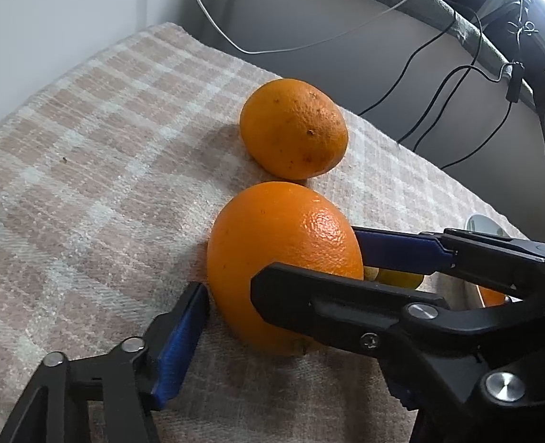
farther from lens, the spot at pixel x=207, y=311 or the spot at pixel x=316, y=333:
the spot at pixel x=207, y=311
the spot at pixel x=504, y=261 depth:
9.5 cm
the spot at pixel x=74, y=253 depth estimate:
11.0 cm
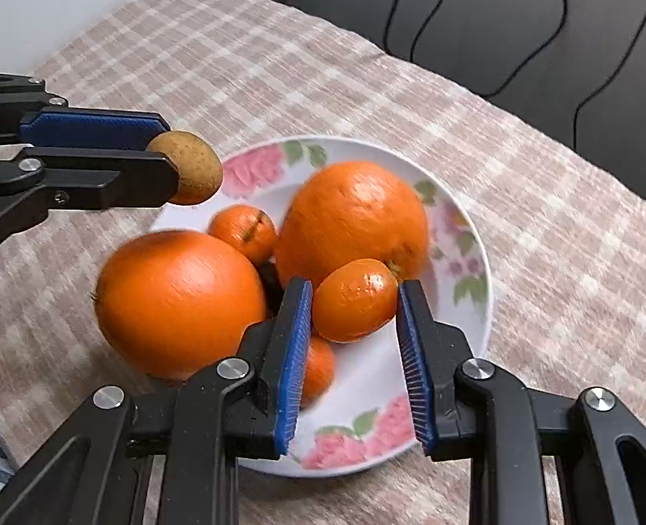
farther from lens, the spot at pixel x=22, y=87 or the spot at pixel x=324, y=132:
the spot at pixel x=324, y=132
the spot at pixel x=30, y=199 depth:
9.2 cm
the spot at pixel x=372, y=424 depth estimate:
17.1 cm
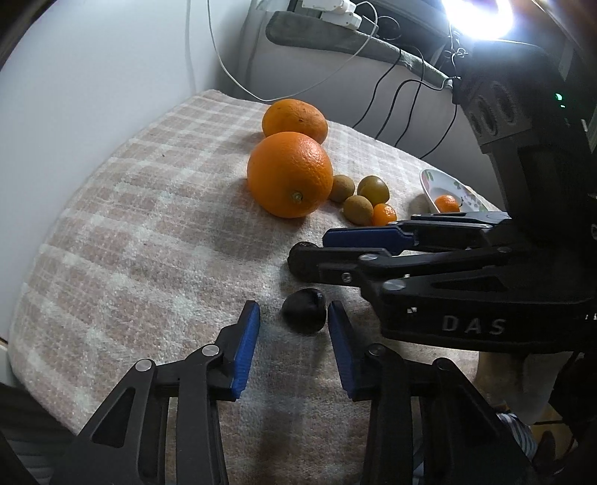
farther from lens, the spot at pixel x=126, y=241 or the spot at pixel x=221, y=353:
the spot at pixel x=126, y=241
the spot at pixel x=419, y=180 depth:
30.6 cm
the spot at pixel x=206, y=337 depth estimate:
10.9 cm
